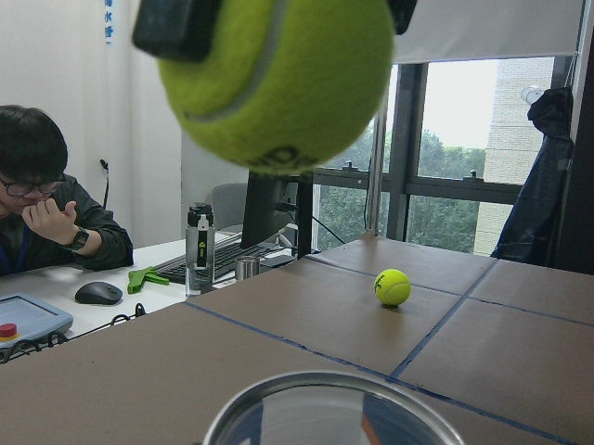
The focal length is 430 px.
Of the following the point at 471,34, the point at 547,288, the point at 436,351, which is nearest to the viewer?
the point at 436,351

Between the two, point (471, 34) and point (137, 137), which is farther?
point (137, 137)

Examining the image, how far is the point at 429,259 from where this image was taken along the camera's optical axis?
1164 millimetres

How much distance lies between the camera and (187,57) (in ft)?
0.366

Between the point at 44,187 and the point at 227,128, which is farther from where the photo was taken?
the point at 44,187

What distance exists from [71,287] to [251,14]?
1157 mm

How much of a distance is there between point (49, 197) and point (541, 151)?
2.086m

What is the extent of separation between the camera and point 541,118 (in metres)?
2.079

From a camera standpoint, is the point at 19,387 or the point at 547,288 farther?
the point at 547,288

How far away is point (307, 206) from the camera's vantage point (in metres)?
1.254

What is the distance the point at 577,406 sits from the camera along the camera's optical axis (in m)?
0.514

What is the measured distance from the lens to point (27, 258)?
1177 mm

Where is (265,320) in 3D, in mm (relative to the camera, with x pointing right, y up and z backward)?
(-52, -158, -716)

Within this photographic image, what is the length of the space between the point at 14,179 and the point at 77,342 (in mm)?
553

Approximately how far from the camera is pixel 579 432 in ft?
1.526

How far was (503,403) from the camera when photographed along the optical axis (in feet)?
1.682

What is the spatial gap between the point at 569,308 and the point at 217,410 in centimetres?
72.7

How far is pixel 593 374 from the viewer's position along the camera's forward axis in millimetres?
591

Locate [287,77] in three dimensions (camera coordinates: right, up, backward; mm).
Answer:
(-3, 37, -109)

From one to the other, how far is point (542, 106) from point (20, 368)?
89.75 inches

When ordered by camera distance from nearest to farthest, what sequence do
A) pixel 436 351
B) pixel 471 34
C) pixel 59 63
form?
pixel 436 351 → pixel 471 34 → pixel 59 63

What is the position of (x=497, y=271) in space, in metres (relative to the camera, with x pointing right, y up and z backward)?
(0.504, -0.116, -1.086)

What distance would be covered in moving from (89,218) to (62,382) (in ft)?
2.820
